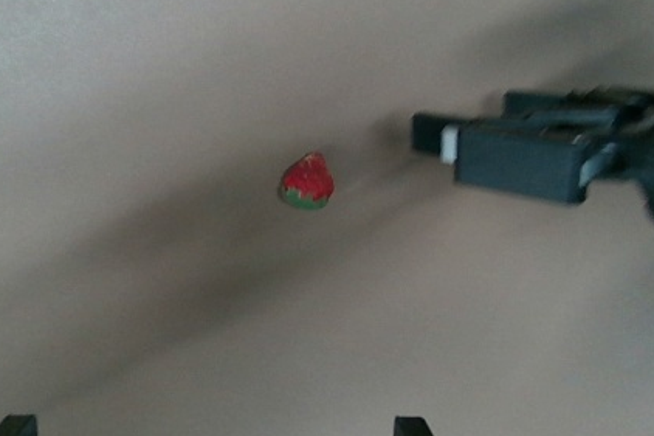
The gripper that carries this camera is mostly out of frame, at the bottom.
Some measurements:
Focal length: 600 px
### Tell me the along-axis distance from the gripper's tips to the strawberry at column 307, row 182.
21.2 cm.

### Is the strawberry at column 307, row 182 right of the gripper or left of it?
Right.

